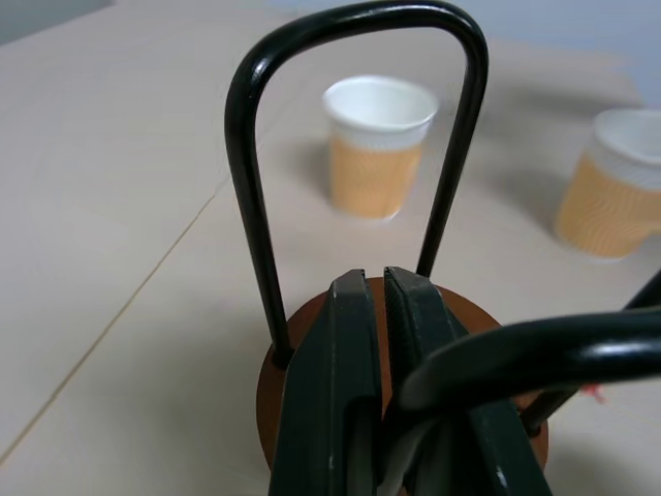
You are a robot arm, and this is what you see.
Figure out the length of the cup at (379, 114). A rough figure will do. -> 10 centimeters
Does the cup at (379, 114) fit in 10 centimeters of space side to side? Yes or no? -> Yes
